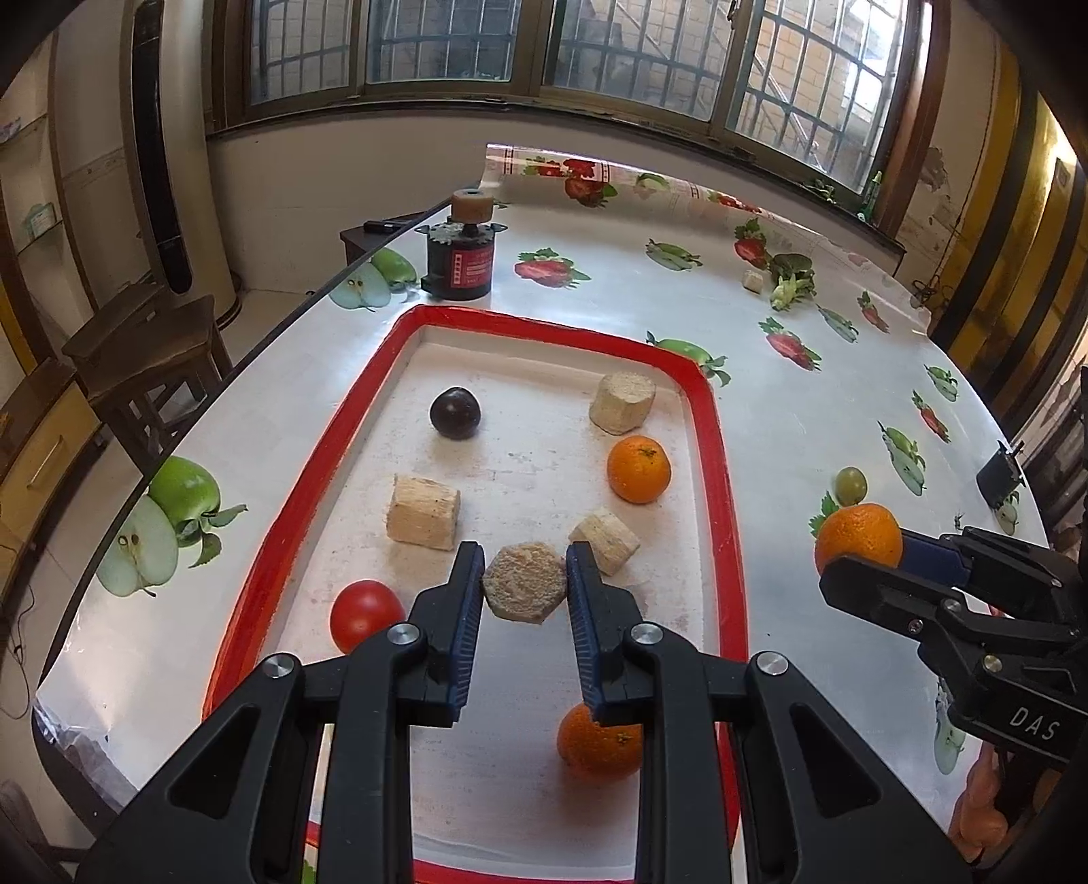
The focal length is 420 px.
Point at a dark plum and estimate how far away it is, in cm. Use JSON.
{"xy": [454, 412], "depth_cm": 22.4}
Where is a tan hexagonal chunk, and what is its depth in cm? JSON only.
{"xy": [524, 583], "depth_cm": 11.1}
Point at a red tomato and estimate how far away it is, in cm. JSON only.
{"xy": [364, 614], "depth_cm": 14.2}
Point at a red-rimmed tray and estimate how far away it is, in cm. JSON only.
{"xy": [711, 436], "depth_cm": 23.5}
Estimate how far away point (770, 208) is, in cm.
102.0
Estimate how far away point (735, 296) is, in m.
0.432
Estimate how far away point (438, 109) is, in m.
1.027
